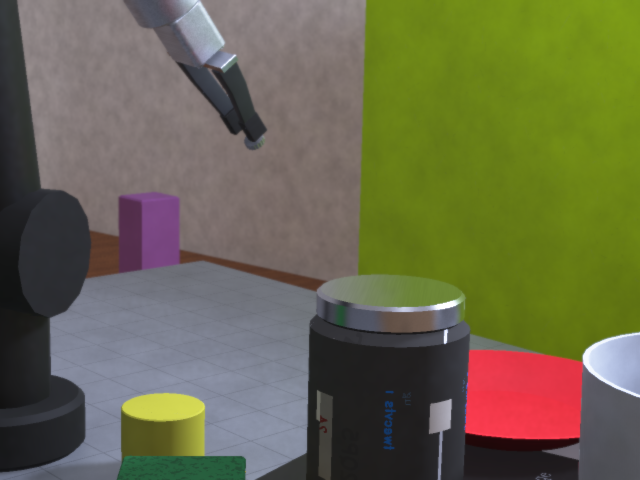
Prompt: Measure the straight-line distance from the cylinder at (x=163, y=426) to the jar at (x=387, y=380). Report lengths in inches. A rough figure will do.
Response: I'd say 6 inches.

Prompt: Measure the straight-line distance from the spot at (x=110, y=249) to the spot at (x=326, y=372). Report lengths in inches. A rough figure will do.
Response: I'd say 168 inches.

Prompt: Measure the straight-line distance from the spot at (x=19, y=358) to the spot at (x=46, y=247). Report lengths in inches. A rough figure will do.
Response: I'd say 3 inches.

